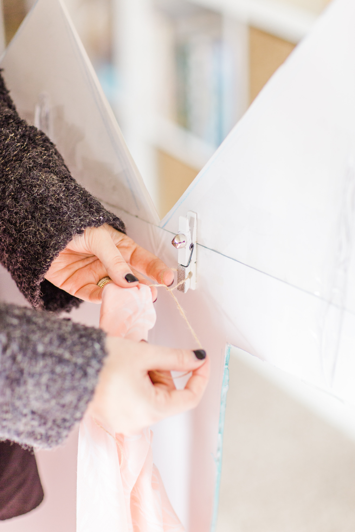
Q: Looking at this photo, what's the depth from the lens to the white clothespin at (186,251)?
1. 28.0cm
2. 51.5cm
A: 2
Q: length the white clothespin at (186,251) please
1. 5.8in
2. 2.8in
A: 2
